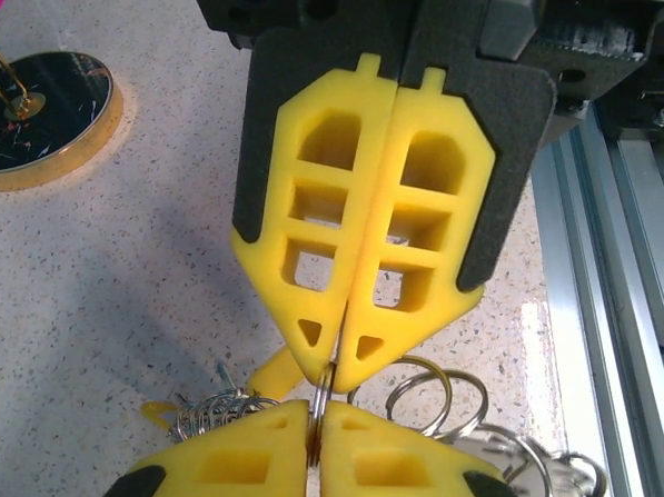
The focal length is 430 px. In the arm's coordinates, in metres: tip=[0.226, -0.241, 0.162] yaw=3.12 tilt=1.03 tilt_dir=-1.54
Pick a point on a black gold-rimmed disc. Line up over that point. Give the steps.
Black gold-rimmed disc: at (30, 117)
Going straight down, the gripper lands at: (343, 487)
Gap right in the picture: about -0.252 m
Gap up in the picture: about 0.276 m
Picture right, in the arm's axes = (cos(yaw), sin(yaw)) = (cos(3.12), sin(3.12)) = (-1.000, 0.022)
Picture up, in the arm's axes = (-sin(yaw), cos(yaw)) = (-0.022, -1.000)
Move = gap right * picture right + gap up * picture up = -0.252 * (-1.000, 0.022) + 0.276 * (-0.022, -1.000) = (0.246, -0.282) m
Target = tip + move = (0.226, -0.241) + (0.246, -0.282) = (0.472, -0.523) m
Length of the move = sqrt(0.246^2 + (-0.282)^2) = 0.374 m
Lined up before moving (within 0.02 m)? 0.374 >= 0.02, so no
